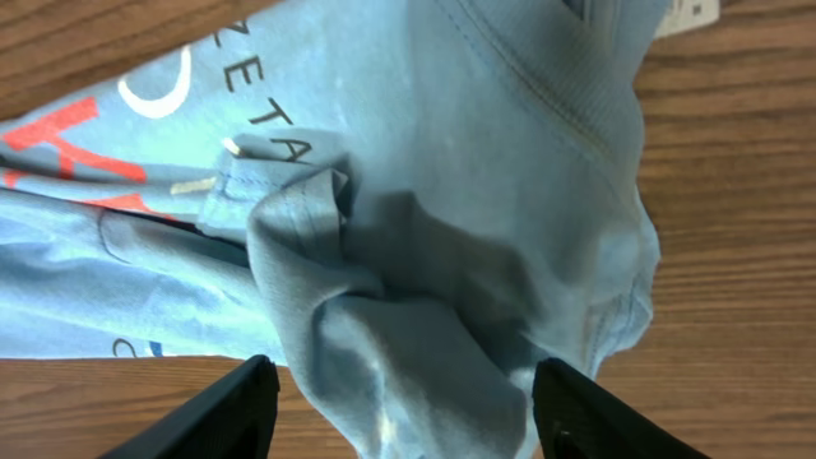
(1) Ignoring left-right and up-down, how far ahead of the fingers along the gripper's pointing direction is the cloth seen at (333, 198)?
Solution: 59 millimeters.
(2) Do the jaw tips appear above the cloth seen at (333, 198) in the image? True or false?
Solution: False.
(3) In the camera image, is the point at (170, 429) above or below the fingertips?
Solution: Below.
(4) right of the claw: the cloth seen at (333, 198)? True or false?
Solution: False.
